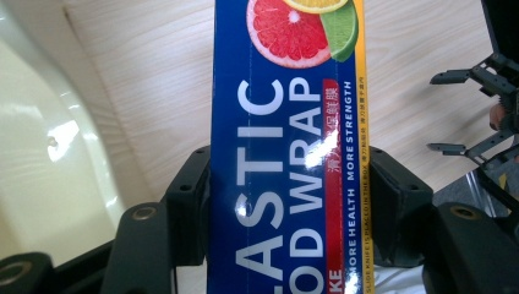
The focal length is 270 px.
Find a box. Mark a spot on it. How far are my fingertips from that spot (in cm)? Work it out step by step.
Where the fingertips would meet: pixel (282, 164), depth ≈ 11.4 cm
Box: pixel (290, 245), depth ≈ 8.2 cm
Ahead = object depth − fingertip depth = 8.2 − 11.4 = -3.2 cm
Right of the fingertips ≈ 0.0 cm
Down from the fingertips ≈ 2.3 cm
Distance = √(ahead² + right² + down²) = √((-3.2)² + 0.0² + 2.3²) = 3.9 cm
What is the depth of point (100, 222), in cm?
30.0
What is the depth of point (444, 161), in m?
0.427
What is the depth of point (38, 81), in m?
0.276
